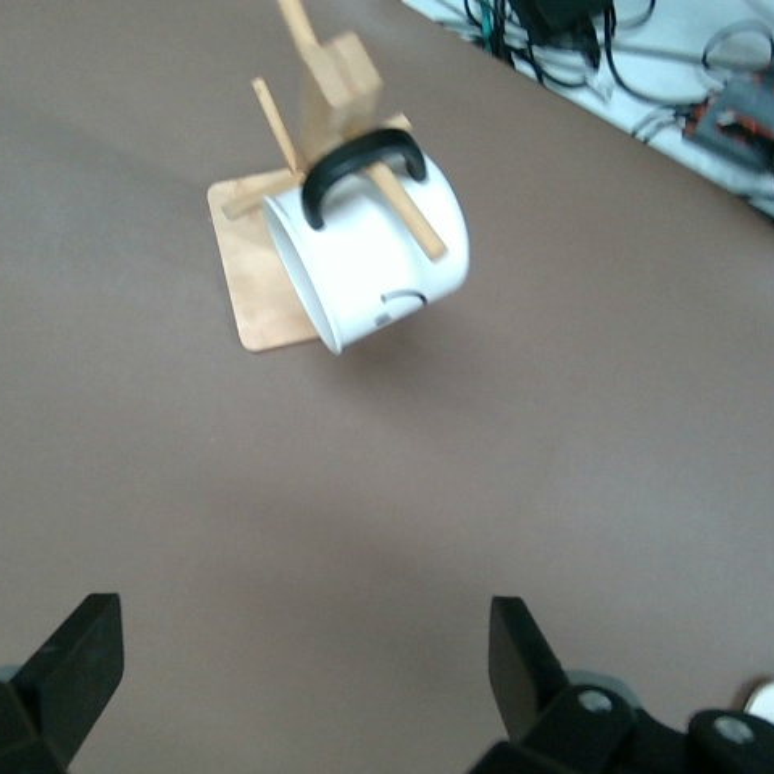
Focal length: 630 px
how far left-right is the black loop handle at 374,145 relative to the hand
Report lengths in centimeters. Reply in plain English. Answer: 2.3 centimeters to the right to line up with the black loop handle at 374,145.
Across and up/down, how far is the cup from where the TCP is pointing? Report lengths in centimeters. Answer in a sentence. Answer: That's 1.8 centimeters to the right and 11.1 centimeters up.
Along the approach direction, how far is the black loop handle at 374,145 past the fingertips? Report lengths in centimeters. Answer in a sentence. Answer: The black loop handle at 374,145 is 13.4 centimeters ahead.
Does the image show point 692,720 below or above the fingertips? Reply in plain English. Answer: In the image, point 692,720 is below the fingertips.
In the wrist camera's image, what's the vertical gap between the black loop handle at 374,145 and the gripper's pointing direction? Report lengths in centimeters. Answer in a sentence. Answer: Offset is 16.4 centimeters up.
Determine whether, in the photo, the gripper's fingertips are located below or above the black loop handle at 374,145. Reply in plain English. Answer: The gripper's fingertips appear below the black loop handle at 374,145 in the photo.
